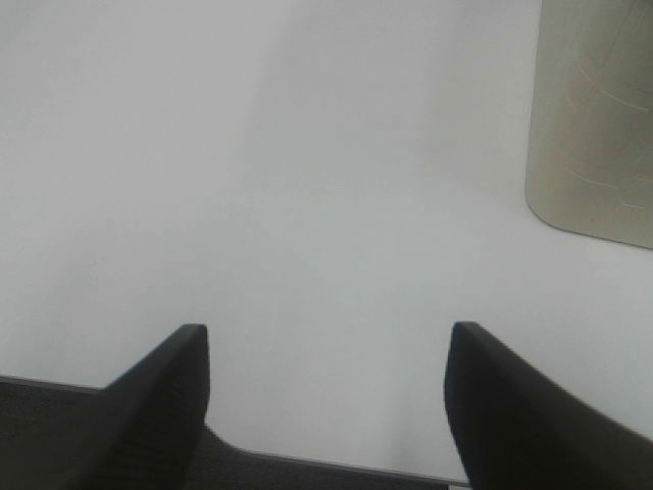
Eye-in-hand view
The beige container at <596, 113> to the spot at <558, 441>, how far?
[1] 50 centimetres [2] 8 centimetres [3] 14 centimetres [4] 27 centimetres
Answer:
4
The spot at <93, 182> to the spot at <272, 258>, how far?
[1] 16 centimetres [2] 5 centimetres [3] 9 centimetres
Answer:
1
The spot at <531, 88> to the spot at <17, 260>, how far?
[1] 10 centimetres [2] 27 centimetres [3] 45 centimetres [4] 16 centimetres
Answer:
3
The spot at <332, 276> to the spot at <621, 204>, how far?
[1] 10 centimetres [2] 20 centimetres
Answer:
2
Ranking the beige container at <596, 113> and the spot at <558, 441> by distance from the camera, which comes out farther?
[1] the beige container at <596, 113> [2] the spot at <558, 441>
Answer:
1
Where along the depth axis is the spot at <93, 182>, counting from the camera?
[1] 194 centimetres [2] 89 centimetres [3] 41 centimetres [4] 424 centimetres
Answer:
3
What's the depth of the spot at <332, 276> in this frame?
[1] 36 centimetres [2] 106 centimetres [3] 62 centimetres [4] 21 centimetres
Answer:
1
